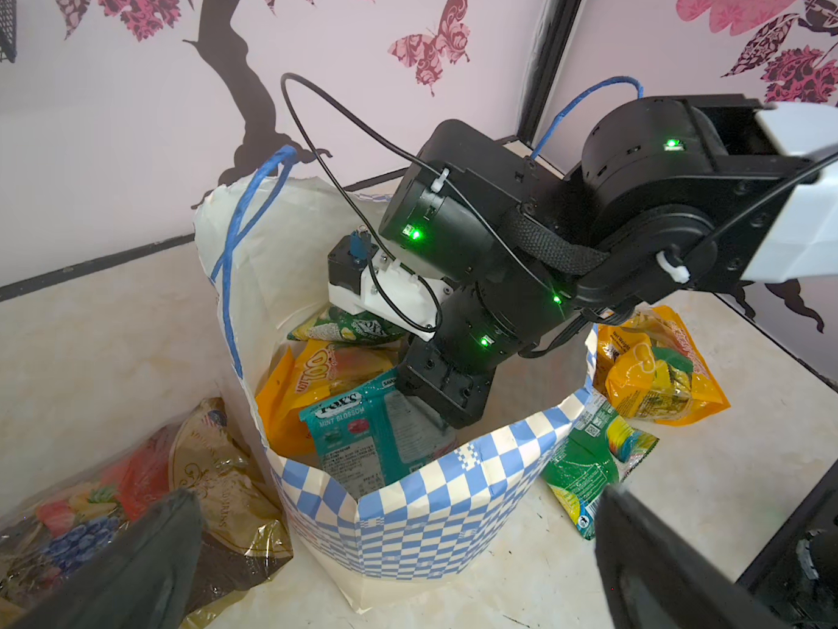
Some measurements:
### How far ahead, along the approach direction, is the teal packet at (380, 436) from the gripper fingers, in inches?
about 8.0 inches

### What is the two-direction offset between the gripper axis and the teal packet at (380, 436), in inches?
0.4 inches to the left; 7.4 inches down

